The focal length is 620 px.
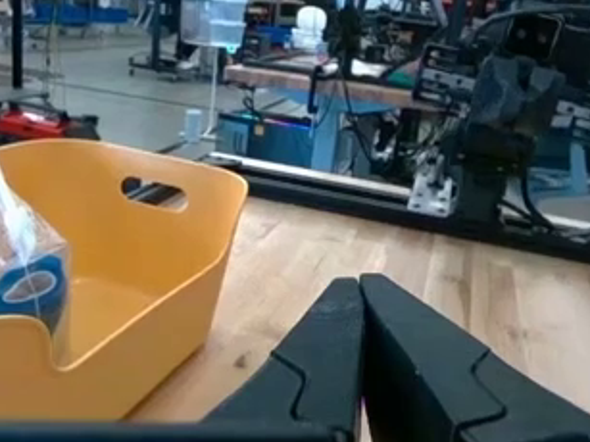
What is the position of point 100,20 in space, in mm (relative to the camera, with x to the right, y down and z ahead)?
(-1627, -1684, 5151)

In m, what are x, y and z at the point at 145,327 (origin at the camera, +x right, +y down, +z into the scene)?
(-0.084, 0.060, 0.353)

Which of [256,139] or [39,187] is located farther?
[256,139]

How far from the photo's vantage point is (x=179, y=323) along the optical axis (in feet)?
1.313

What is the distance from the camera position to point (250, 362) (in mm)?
453

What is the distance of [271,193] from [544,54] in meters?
0.373

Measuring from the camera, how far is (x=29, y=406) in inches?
11.05

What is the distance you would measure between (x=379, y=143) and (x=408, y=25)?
0.531m

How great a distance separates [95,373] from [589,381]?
14.31 inches

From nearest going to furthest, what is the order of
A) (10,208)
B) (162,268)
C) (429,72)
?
(10,208) < (162,268) < (429,72)

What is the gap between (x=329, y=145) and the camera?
243.0cm

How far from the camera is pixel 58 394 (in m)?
0.296

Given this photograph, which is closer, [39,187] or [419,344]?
[419,344]

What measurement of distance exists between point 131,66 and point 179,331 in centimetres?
537.3

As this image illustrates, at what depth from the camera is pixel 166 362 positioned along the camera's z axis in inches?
15.91

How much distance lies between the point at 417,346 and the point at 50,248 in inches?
10.33

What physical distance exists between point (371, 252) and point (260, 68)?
1912 mm

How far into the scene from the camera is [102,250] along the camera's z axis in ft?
1.682

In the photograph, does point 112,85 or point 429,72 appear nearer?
point 429,72

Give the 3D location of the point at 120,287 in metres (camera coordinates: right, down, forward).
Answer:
(-0.143, 0.054, 0.512)

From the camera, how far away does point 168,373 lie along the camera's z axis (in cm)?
41.2

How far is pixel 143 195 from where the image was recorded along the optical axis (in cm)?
50.1

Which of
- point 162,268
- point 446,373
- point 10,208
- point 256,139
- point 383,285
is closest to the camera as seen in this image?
point 446,373
